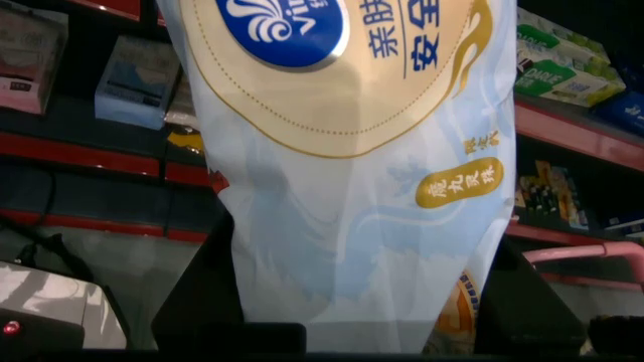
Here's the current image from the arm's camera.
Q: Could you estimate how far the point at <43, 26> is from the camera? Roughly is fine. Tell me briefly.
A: The camera is 61 cm from the point at <43, 26>.
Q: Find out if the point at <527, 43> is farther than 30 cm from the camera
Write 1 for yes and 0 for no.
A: 1
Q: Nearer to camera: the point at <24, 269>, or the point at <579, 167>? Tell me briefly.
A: the point at <24, 269>
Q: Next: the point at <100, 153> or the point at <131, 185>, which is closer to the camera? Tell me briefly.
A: the point at <100, 153>
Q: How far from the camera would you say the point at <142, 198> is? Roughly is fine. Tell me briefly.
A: 97 cm, roughly.
